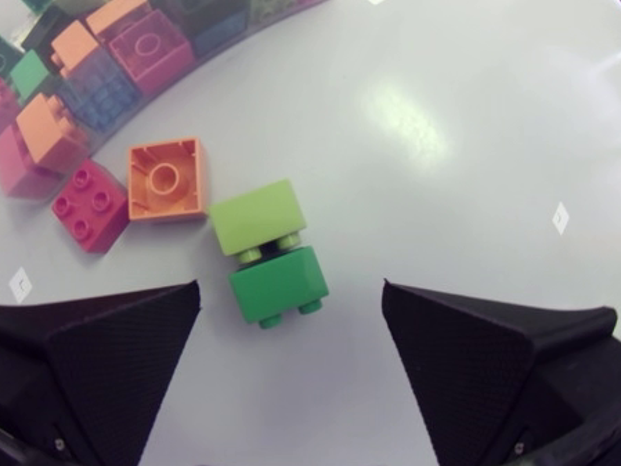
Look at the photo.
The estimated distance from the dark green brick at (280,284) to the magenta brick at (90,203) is 4 inches.
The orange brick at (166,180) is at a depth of 5 inches.
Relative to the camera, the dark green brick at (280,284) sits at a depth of 4 inches.
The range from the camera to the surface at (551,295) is 6 inches.
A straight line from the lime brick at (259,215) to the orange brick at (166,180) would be 2 inches long.
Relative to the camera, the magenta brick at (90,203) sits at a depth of 4 inches.
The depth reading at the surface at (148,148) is 4 inches.
